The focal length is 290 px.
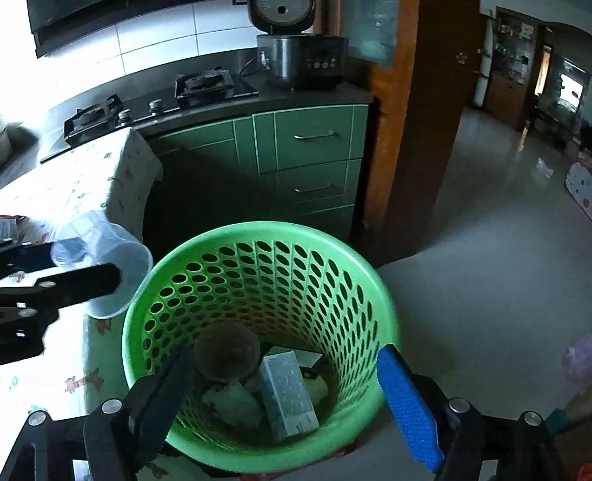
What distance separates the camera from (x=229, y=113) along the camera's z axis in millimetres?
751

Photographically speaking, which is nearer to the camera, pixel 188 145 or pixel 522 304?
pixel 188 145

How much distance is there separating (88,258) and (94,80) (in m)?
1.259

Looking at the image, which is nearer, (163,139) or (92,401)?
(92,401)

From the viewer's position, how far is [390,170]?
0.950m

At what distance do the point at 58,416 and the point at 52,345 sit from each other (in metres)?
0.080

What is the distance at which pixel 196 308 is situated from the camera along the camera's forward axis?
35.4 centimetres

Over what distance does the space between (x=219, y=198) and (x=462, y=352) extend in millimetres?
1105

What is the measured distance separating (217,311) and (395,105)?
808mm

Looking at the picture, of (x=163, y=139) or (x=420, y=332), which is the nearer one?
(x=163, y=139)

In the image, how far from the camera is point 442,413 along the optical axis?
6.4 cm

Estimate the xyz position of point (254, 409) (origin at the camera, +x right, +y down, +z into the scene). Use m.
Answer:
(-0.056, 0.229, 0.341)

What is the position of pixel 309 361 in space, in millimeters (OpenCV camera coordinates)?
(22, 184, 411)

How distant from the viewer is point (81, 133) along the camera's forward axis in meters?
0.737

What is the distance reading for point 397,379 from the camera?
0.291ft

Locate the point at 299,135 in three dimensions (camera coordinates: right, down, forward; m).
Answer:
(0.013, -0.332, 0.864)

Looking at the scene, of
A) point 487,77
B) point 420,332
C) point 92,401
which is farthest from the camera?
point 487,77

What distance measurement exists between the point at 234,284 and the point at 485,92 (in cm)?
512.3

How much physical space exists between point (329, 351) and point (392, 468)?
0.679 meters

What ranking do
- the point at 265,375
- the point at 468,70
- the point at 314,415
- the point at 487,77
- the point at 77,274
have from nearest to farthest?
1. the point at 77,274
2. the point at 314,415
3. the point at 265,375
4. the point at 468,70
5. the point at 487,77

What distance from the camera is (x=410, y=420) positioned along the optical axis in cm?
7.1

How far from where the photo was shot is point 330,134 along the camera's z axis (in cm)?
89.3

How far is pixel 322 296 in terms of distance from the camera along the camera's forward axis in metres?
0.367
